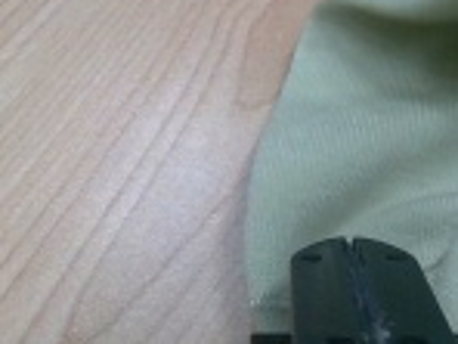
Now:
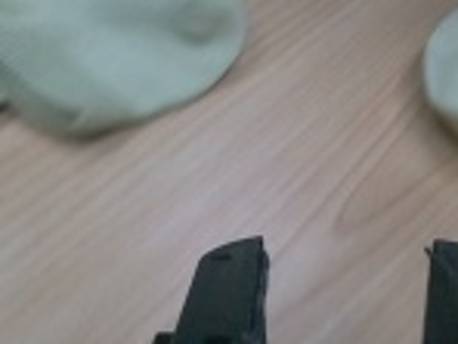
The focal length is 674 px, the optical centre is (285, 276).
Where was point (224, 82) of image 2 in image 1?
out of view
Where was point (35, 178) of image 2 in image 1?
out of view
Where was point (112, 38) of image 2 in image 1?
out of view
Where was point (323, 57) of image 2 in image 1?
[50, 54]
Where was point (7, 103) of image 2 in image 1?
out of view
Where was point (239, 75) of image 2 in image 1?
out of view
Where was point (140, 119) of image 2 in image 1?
out of view
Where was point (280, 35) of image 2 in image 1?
out of view
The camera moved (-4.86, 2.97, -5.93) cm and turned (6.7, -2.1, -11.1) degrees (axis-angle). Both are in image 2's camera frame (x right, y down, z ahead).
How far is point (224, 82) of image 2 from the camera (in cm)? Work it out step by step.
In image 1: out of view, so can't triangulate
Depth by eye ≈ 19.9 cm
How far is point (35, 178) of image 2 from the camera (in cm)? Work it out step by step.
In image 1: out of view, so can't triangulate
Depth by eye ≈ 17.2 cm
